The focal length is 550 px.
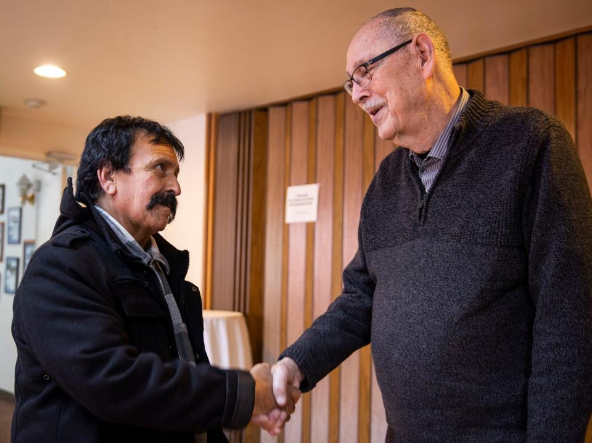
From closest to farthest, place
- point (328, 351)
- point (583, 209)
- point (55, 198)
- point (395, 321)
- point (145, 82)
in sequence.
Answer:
1. point (583, 209)
2. point (395, 321)
3. point (328, 351)
4. point (145, 82)
5. point (55, 198)

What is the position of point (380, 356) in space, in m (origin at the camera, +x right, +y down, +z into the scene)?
(0.23, 0.37, 1.51)

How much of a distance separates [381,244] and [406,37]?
589mm

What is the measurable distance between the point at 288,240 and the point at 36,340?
8.83 ft

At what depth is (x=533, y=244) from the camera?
4.05 ft

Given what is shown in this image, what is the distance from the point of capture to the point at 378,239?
161cm

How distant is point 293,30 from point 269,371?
5.99 feet

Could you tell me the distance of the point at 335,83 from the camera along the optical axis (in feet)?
11.8

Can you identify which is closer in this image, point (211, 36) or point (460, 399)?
point (460, 399)

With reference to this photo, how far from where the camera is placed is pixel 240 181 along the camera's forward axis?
4.16 meters

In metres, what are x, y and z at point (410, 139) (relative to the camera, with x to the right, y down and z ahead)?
(0.33, -0.23, 1.56)

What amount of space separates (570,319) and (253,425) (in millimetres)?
3225

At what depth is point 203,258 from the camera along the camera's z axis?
4344mm

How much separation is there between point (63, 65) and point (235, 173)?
1393 mm

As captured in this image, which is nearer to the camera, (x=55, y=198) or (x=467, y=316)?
(x=467, y=316)

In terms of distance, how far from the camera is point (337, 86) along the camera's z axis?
11.9 ft

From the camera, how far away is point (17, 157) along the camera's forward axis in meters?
4.67

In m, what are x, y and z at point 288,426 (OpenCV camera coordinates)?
(-0.05, 1.44, 3.86)

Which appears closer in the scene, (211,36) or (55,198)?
(211,36)

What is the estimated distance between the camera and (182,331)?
169 cm

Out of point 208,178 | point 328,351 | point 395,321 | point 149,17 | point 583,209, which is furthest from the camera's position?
point 208,178

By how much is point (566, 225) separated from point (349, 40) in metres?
1.99

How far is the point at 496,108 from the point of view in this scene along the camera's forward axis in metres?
1.46
